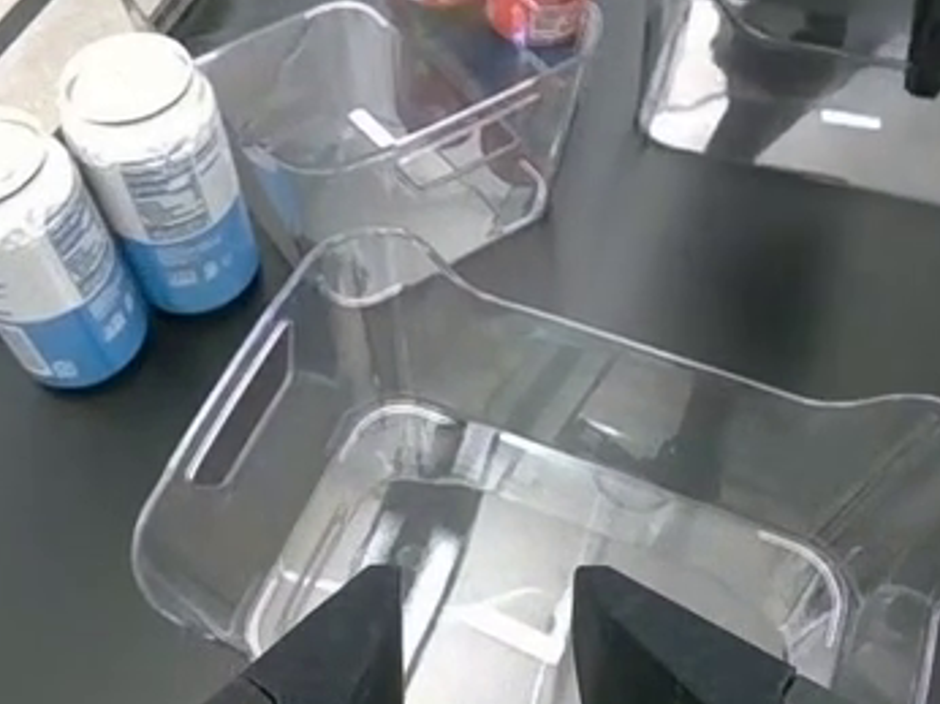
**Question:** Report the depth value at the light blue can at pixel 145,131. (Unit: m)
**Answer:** Maybe 0.35 meters.

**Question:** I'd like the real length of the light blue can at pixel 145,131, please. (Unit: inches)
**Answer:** I'd put the light blue can at pixel 145,131 at 5 inches.

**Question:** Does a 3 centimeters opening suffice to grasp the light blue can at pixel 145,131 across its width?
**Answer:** No.

